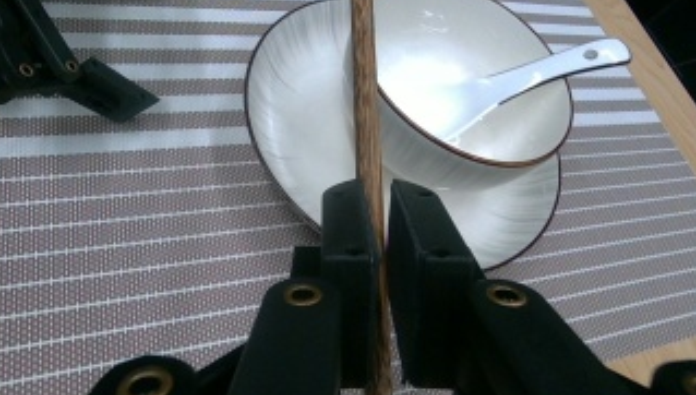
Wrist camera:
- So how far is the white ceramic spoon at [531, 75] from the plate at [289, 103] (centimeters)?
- Approximately 12.8 cm.
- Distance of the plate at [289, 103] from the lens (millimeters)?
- The depth is 264 mm.
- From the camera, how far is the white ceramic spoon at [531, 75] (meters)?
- About 0.246 m.
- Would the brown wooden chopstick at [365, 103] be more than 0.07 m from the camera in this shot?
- yes
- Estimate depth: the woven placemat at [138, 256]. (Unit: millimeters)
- 211 mm.
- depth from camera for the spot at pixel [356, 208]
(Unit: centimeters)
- About 9.5 cm.
